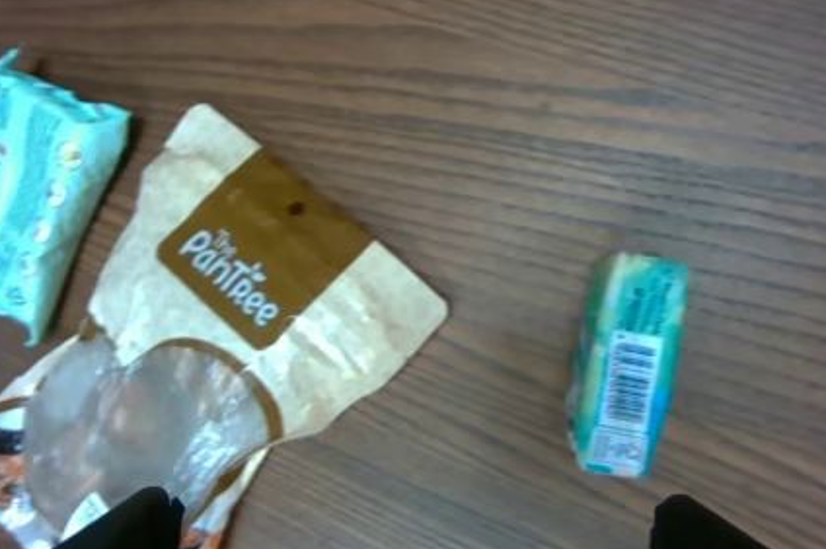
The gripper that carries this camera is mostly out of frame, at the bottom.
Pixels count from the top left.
> I need to line up with the teal packet near 45,139. How far sideways?
a: left 17.9 cm
b: right 17.9 cm
a
> Sideways adjustment for the snack bag near 263,314?
a: left 7.0 cm
b: right 7.0 cm
a
